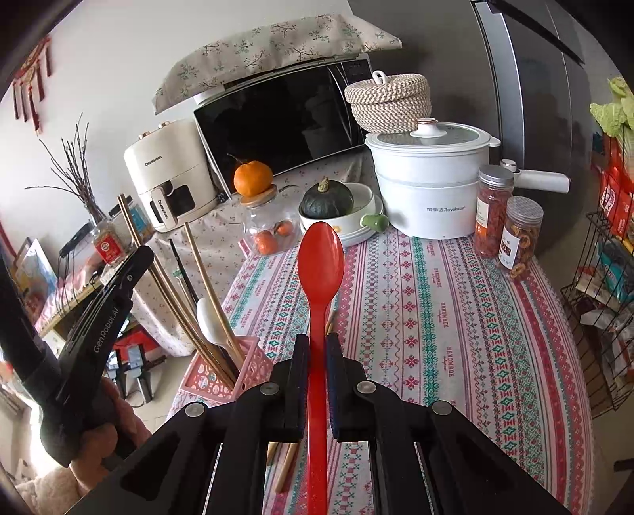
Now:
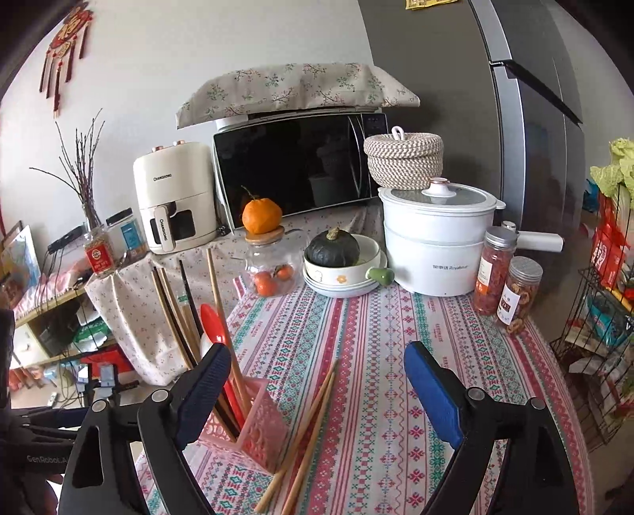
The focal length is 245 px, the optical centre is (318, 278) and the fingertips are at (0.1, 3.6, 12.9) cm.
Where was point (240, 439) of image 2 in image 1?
[233, 393]
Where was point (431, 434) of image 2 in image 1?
[426, 385]
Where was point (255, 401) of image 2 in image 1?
[246, 360]
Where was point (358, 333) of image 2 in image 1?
[355, 282]
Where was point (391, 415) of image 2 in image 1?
[387, 365]
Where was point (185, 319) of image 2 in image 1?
[183, 294]
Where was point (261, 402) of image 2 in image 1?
[252, 360]
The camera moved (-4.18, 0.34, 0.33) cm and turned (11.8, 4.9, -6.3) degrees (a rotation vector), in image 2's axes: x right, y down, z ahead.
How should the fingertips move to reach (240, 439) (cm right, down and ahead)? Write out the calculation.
In image 1: (233, 393)
Lens distortion: noticeable, but triangulation still works here
Corrected for the turn = (233, 393) rotated by (-11.8, -4.9, 6.3) degrees = (178, 455)
Parallax in x = 178 - 240 = -62 px
Pixels from centre = 178 - 318 = -140 px
Depth = (focal length * move right - pixels from centre * move ahead) / parallax = (245 * (-4.18) - (-140) * 0.33) / (-62) = (-1024.1 - (-46.2)) / (-62) = -977.9 / (-62) = 15.8 cm
Right of the camera: about -6.2 cm
Down from the camera: about 12.9 cm
Offset = (right, down, depth) - fingertips = (-6.2, 12.9, 15.8) - (0.1, 3.6, 12.9) = (-6.3, 9.3, 2.9) cm
Between the fingers? no
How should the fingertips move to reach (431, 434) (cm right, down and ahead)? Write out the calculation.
In image 1: (426, 385)
Lens distortion: too large to triangulate
Depth: about 21.3 cm
Right of the camera: about 12.7 cm
Down from the camera: about 17.6 cm
Offset = (right, down, depth) - fingertips = (12.7, 17.6, 21.3) - (0.1, 3.6, 12.9) = (12.6, 14.0, 8.4) cm
Between the fingers? no
